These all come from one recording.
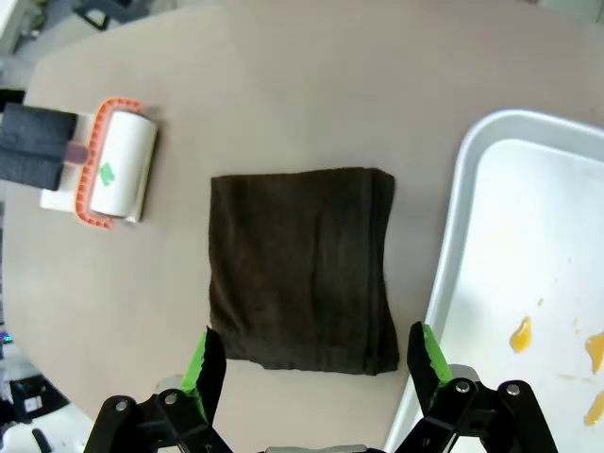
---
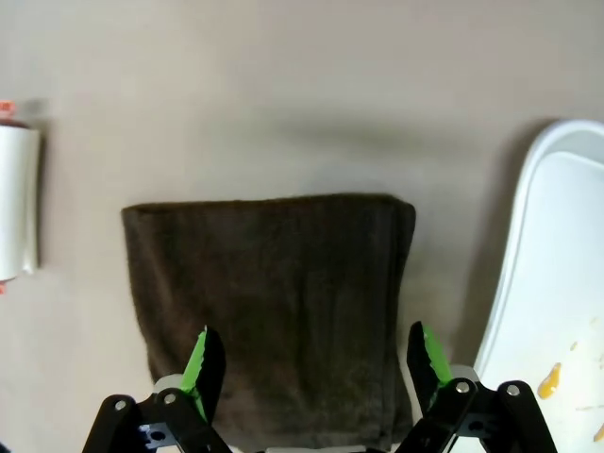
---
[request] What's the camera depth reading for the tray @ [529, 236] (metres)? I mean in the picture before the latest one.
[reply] 0.215 meters.
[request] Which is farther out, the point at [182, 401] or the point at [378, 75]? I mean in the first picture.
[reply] the point at [378, 75]
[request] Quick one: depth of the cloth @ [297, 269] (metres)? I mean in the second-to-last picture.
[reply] Estimated at 0.272 meters.
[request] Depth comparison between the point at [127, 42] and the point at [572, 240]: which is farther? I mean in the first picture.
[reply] The point at [127, 42].
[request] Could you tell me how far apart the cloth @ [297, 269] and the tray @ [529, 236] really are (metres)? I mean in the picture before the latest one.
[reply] About 0.181 meters, straight-line.
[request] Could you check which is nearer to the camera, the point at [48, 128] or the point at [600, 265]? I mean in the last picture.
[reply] The point at [600, 265], it seems.
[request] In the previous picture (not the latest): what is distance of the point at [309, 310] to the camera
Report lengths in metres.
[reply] The camera is 0.266 meters from the point at [309, 310].
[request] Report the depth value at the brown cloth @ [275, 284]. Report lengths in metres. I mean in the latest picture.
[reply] Roughly 0.176 meters.
